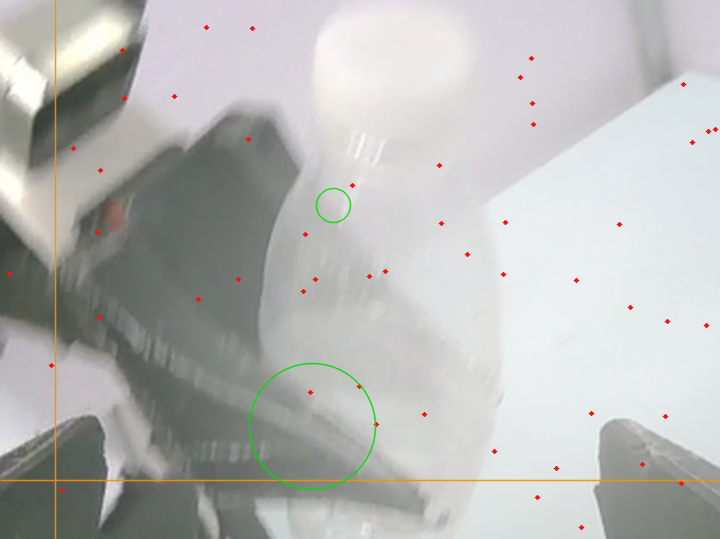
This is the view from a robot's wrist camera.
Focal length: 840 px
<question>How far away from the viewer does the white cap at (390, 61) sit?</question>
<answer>0.166 m.</answer>
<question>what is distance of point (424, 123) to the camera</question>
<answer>0.167 m.</answer>
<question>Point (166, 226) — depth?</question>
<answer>0.263 m.</answer>
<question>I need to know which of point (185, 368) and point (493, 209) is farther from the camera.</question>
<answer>Point (493, 209).</answer>
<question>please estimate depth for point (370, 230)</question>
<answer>0.193 m.</answer>
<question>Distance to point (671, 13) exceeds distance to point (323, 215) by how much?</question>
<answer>0.816 m.</answer>
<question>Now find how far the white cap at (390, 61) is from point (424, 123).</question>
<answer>0.014 m.</answer>
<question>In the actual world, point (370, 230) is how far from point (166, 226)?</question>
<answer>0.094 m.</answer>
